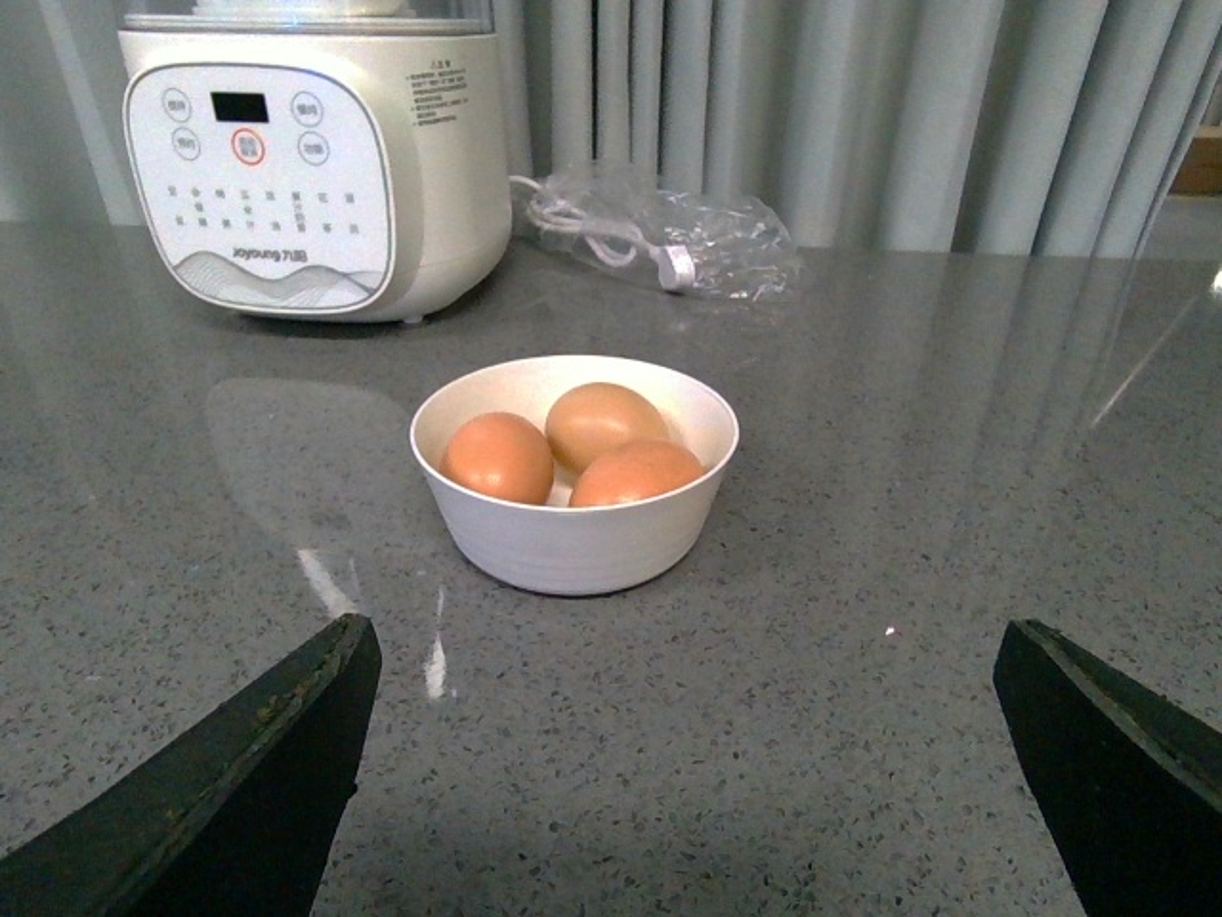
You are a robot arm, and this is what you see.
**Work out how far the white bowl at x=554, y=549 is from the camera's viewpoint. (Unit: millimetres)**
242

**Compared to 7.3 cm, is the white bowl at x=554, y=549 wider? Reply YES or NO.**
YES

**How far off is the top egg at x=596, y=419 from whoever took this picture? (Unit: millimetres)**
293

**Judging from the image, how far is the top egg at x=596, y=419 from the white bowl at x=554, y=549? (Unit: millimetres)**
69

